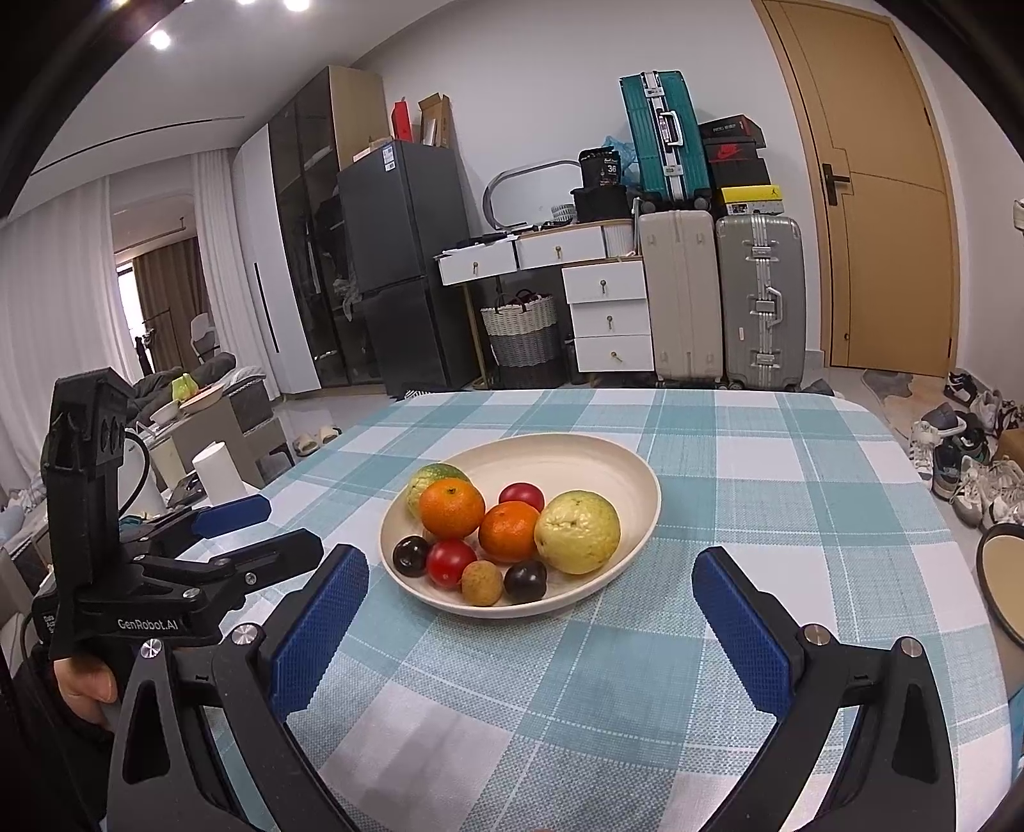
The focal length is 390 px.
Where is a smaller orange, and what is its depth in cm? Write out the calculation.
Pixel: (453, 507)
Opposite edges: (419, 510), (484, 506)
Apparent size = √((484 - 419)² + (510 - 506)²) = 65 px
True size ≈ 4.2 cm
Depth = focal length × true size / apparent size = 390 × 4.2 / 65 = 25.2 cm
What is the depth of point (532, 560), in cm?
23.1
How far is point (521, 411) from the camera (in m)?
0.52
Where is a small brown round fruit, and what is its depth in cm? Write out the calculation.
Pixel: (481, 579)
Opposite edges: (461, 583), (502, 583)
Apparent size = 502 - 461 = 41 px
True size ≈ 2.4 cm
Depth = focal length × true size / apparent size = 390 × 2.4 / 41 = 22.8 cm
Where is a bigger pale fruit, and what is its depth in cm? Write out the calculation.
Pixel: (577, 530)
Opposite edges: (559, 569), (597, 494)
Apparent size = √((597 - 559)² + (569 - 494)²) = 84 px
True size ≈ 5.0 cm
Depth = focal length × true size / apparent size = 390 × 5.0 / 84 = 23.2 cm
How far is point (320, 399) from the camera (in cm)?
291.9
